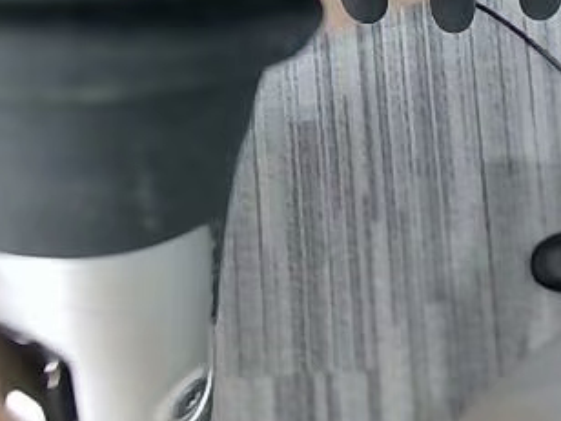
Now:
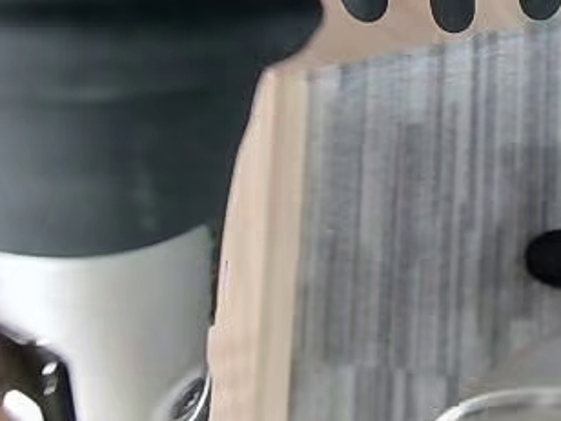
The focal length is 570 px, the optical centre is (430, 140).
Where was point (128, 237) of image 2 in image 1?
on the gripper
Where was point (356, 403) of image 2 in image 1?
[277, 412]
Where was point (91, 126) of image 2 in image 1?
on the gripper
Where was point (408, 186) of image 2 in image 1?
[308, 184]
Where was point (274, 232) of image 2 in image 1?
hidden
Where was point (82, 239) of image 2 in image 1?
on the gripper
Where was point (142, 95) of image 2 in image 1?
on the gripper
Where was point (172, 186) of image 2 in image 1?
on the gripper
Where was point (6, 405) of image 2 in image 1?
on the gripper
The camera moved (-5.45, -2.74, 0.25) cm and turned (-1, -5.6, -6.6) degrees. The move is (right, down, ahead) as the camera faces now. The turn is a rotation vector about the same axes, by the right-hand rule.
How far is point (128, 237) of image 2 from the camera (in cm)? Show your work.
Same point in image 1: it moves with the camera, so can't triangulate
Estimated depth ≈ 6.6 cm
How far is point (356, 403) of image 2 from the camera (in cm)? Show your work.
Same point in image 1: (277, 412)
Lens distortion: small
Without the rotation = (277, 412) rotated by (1, 5.6, 6.6) degrees = (308, 378)
Parallax in x = 308 - 356 = -48 px
Pixels from centre = 308 - 430 = -122 px
Depth = (focal length · move right - pixels from centre · move ahead) / parallax = (570 · (-5.45) - (-122) · 0.25) / (-48) = (-3106.5 - (-30.5)) / (-48) = -3076 / (-48) = 64.1 cm
